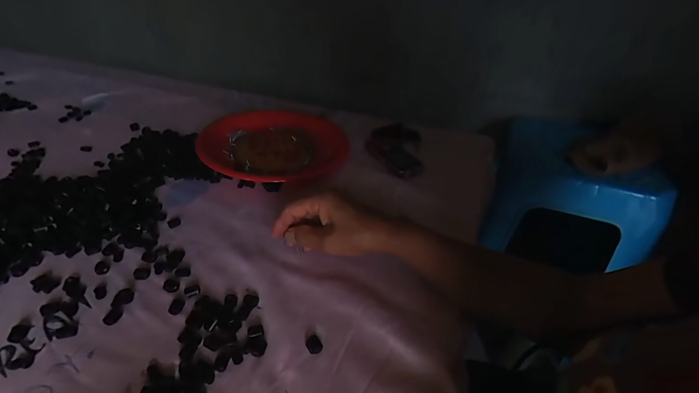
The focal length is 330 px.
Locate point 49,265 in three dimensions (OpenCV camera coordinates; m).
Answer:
(-0.352, 0.081, 0.387)

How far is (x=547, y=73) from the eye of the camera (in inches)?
36.77

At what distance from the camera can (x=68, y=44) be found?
1126mm

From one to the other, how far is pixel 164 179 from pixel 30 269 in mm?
198

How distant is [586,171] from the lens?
595 mm

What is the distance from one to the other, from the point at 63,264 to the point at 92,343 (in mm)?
130

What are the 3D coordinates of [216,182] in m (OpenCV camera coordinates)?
(-0.212, -0.023, 0.528)

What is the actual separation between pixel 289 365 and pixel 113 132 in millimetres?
604

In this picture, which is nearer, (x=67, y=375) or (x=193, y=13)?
(x=67, y=375)

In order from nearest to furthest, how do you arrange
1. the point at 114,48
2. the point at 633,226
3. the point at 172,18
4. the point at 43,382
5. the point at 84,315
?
the point at 43,382, the point at 84,315, the point at 633,226, the point at 172,18, the point at 114,48

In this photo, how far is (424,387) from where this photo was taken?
0.28 metres

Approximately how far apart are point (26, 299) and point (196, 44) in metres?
0.78

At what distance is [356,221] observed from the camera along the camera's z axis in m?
0.35

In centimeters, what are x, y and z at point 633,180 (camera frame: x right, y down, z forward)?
(50.9, -2.9, 59.1)

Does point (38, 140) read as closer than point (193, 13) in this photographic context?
Yes

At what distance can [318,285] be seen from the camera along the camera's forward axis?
14.72 inches

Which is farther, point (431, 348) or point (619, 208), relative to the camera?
point (619, 208)

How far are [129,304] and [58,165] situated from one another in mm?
367

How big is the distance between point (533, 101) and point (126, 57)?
129.6 cm

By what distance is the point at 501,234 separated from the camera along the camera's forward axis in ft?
2.19

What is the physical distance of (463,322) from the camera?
0.34 metres

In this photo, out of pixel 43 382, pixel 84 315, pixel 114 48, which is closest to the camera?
pixel 43 382

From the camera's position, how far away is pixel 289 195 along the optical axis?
51.4 centimetres
